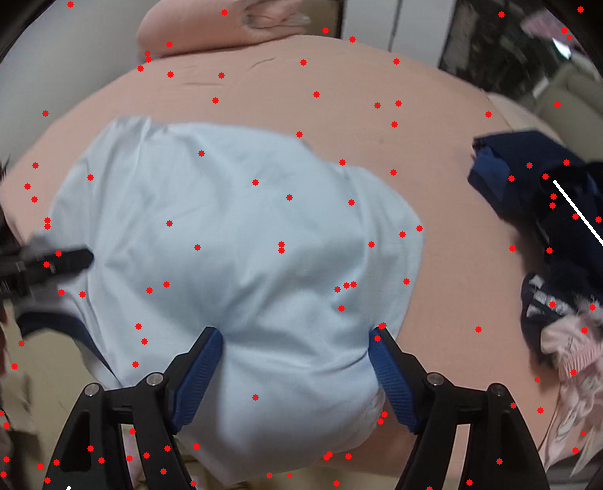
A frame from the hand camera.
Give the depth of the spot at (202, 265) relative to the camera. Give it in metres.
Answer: It's 0.122m away.
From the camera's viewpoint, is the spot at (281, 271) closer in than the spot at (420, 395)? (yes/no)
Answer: no
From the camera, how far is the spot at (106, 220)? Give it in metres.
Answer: The spot at (106, 220) sits about 0.153m away.
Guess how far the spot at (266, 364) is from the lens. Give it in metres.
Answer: Roughly 0.106m.
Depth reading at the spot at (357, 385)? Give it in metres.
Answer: About 0.100m.
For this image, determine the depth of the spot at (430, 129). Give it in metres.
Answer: Somewhere near 0.326m.
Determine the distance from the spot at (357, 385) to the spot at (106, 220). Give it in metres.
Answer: Just about 0.215m.
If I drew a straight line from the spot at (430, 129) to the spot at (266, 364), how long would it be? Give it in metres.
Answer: Estimated: 0.403m.
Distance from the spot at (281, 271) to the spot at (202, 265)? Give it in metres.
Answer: Roughly 0.044m in a straight line.
